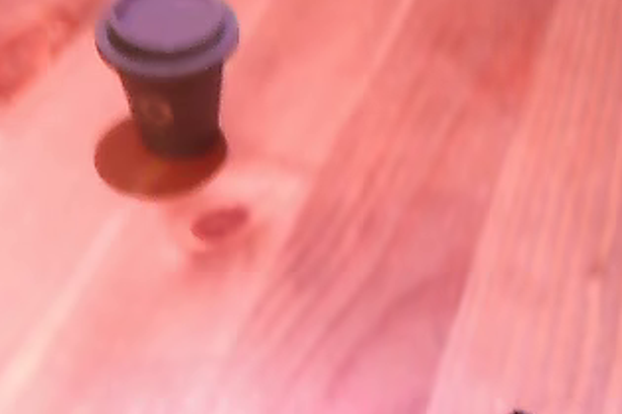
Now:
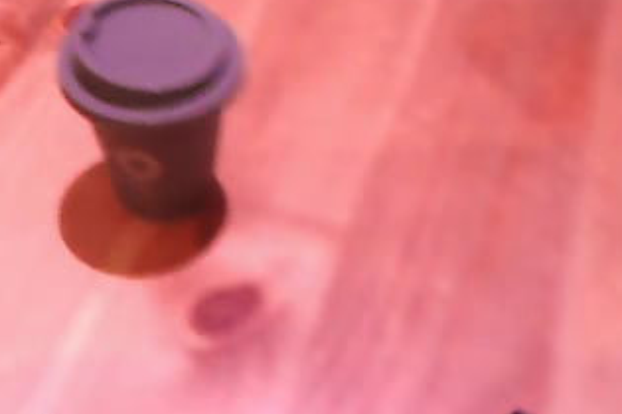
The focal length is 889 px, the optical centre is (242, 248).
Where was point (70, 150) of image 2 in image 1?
[107, 107]
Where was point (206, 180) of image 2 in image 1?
[211, 128]
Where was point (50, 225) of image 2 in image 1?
[87, 161]
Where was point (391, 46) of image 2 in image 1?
[371, 31]
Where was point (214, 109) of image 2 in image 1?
[214, 66]
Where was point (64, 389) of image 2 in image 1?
[92, 275]
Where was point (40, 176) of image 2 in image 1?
[81, 125]
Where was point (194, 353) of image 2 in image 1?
[193, 254]
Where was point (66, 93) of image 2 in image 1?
[99, 50]
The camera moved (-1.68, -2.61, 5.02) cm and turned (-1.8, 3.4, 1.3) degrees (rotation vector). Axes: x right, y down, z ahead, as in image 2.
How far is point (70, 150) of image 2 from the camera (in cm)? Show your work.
Same point in image 1: (107, 107)
Lens distortion: small
Without the rotation = (107, 107) rotated by (1.8, -3.4, -1.3) degrees = (48, 80)
Disparity in y = 80 - 150 = -70 px
Pixels from centre = 80 - 248 = -168 px
Depth = (focal length * move down - pixels from centre * move ahead) / disparity = (889 * (-2.61) - (-168) * 5.02) / (-70) = (-2320.29 - (-843.36)) / (-70) = -1476.93 / (-70) = 21.1 cm
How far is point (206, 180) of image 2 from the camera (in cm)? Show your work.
Same point in image 1: (211, 128)
Lens distortion: small
Without the rotation = (211, 128) rotated by (1.8, -3.4, -1.3) degrees = (155, 100)
Disparity in y = 100 - 180 = -80 px
Pixels from centre = 100 - 248 = -148 px
Depth = (focal length * move down - pixels from centre * move ahead) / disparity = (889 * (-2.61) - (-148) * 5.02) / (-80) = (-2320.29 - (-742.96)) / (-80) = -1577.33 / (-80) = 19.7 cm
